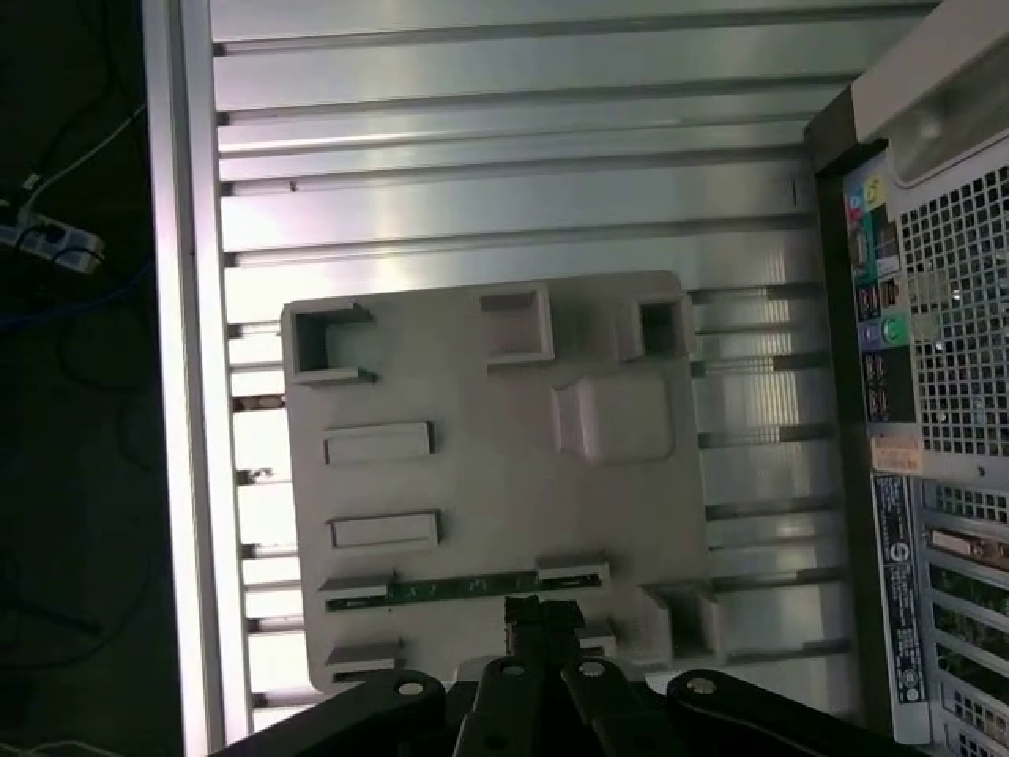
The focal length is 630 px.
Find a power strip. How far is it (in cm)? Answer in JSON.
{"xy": [43, 243], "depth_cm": 113.1}
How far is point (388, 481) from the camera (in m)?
0.33
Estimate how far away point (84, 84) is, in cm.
117.6
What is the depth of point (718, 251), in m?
0.35
